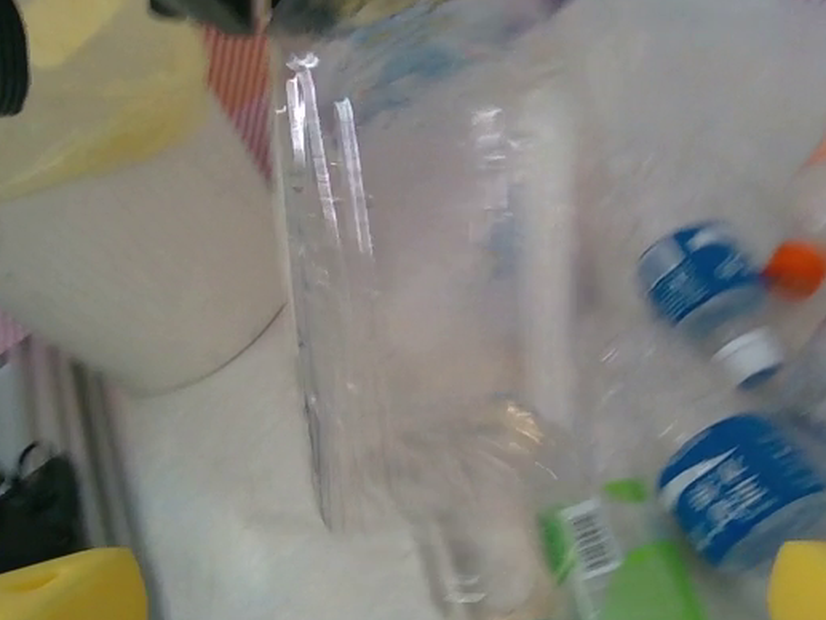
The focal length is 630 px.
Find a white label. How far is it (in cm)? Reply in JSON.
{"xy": [599, 556], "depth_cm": 27.2}
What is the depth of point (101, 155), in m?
0.344
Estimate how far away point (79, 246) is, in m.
0.374
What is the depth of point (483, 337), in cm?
43.6
